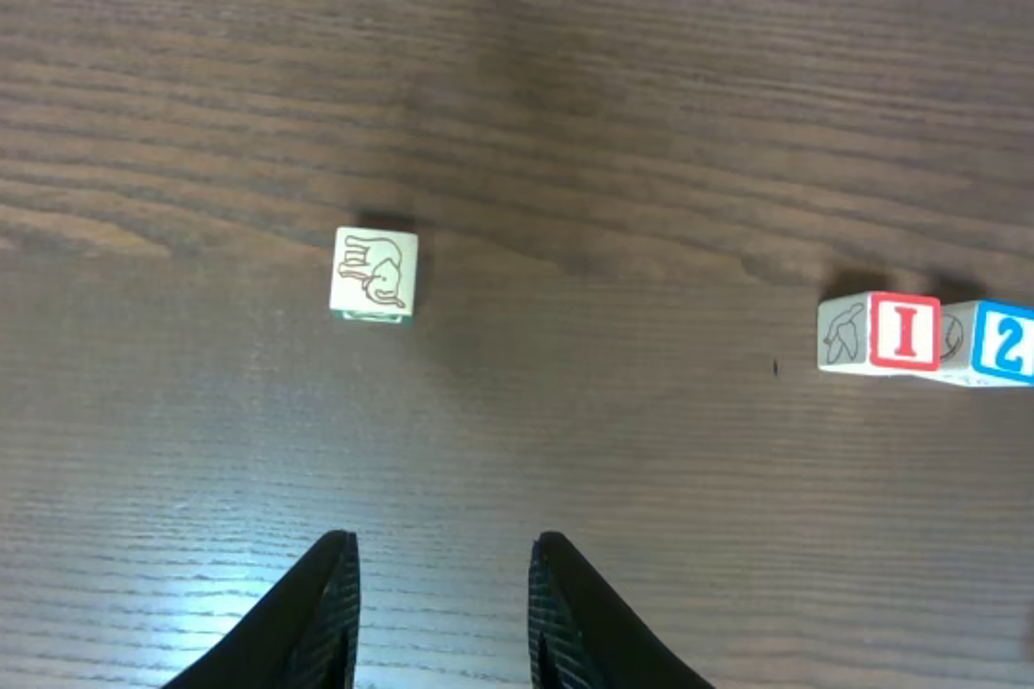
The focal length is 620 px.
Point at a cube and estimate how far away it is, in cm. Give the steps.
Pixel: (994, 332)
Edges: (981, 385), (989, 301)
Size in pixels = sqrt((989 - 981)**2 + (385 - 301)**2) = 84 px
Actual size ~ 3.4 cm
Distance from the camera = focal length * actual size / size in pixels = 620 * 3.4 / 84 = 25.1 cm
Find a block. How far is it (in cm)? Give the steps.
Pixel: (378, 255)
Edges: (370, 321), (377, 229)
Size in pixels = sqrt((377 - 370)**2 + (321 - 229)**2) = 92 px
Actual size ~ 3.3 cm
Distance from the camera = focal length * actual size / size in pixels = 620 * 3.3 / 92 = 22.2 cm
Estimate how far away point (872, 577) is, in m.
0.261
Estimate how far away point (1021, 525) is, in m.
0.268
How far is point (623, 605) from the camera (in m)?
0.070
